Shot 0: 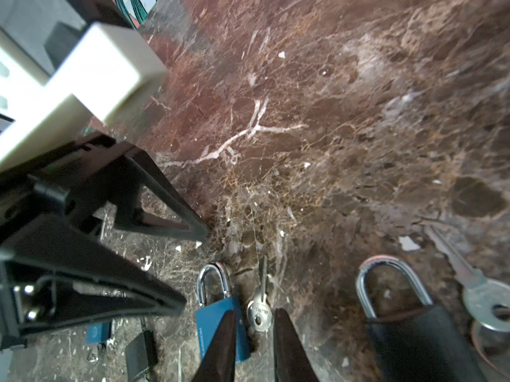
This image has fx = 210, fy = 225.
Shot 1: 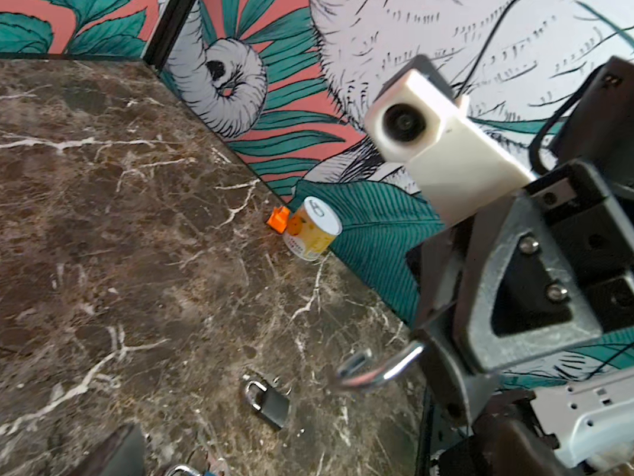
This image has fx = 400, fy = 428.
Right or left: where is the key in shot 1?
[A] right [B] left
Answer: B
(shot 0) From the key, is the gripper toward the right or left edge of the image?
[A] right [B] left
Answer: B
